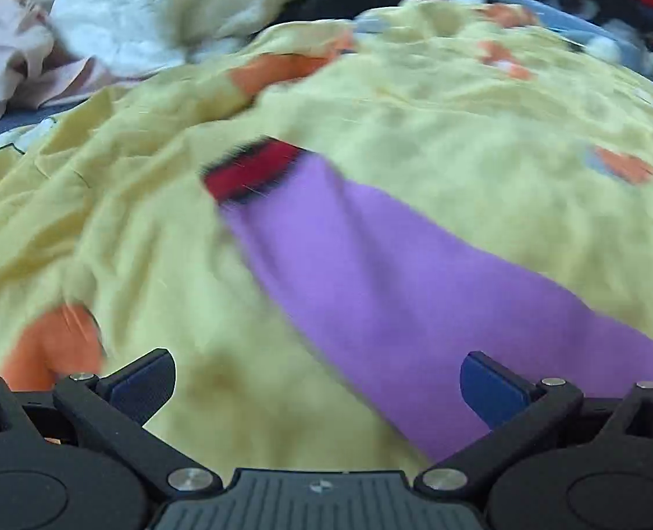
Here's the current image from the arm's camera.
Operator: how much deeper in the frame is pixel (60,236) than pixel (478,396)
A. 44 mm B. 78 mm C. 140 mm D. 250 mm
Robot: B
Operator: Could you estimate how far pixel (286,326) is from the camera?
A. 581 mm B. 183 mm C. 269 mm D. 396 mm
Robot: B
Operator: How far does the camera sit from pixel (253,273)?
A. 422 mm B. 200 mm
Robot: B
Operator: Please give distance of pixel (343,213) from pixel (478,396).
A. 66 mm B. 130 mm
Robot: B
